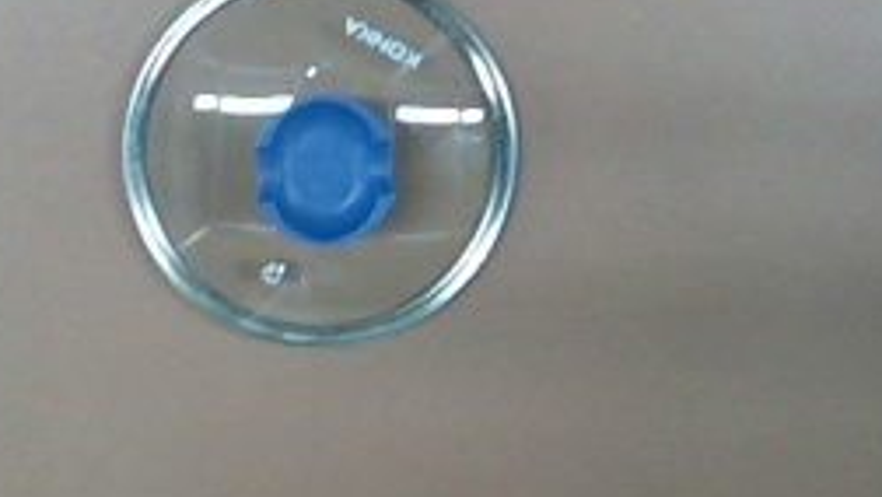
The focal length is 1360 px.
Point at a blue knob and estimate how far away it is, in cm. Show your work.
Position in the image: (327, 155)
Opposite edges: (325, 96), (325, 243)
Size in pixels = 243 - 96 = 147 px
True size ≈ 5.9 cm
Depth = focal length × true size / size in pixels = 1360 × 5.9 / 147 = 54.6 cm
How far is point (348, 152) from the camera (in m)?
0.547
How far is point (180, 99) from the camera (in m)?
0.599
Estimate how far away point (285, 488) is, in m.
0.631
